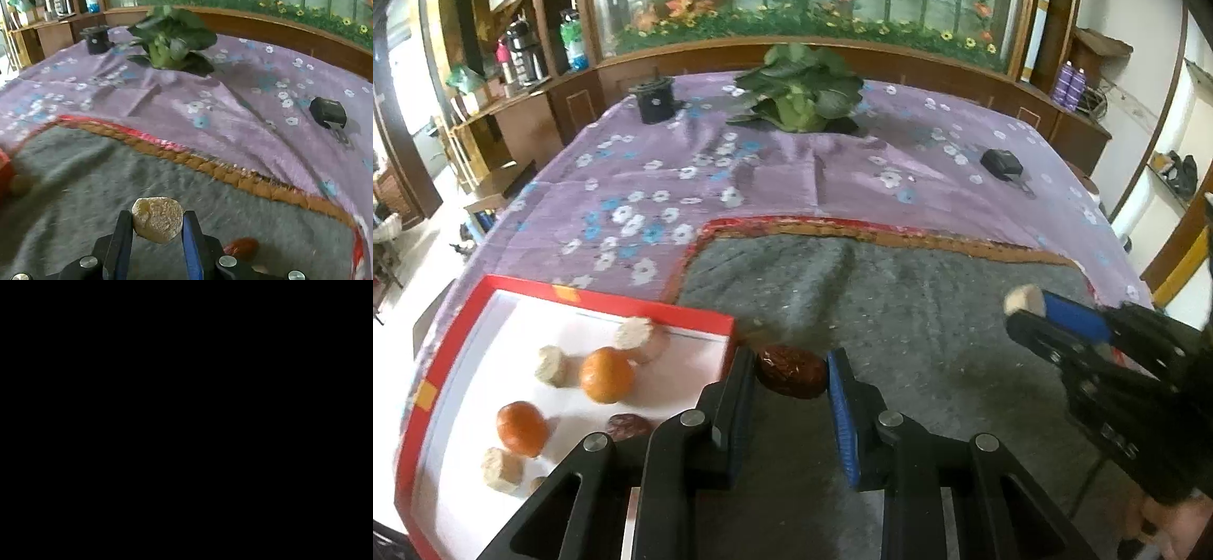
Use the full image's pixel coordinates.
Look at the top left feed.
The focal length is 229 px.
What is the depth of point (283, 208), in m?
0.167
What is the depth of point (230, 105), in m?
0.270
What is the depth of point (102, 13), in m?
1.268
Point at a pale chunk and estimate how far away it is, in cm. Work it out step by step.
Location: (157, 220)
Endpoints: (152, 241), (161, 196)
Apparent span = √((161 - 152)² + (241 - 196)²) = 46 px
Physical span ≈ 2.4 cm
Depth = focal length · physical span / apparent span = 229 · 2.4 / 46 = 11.9 cm
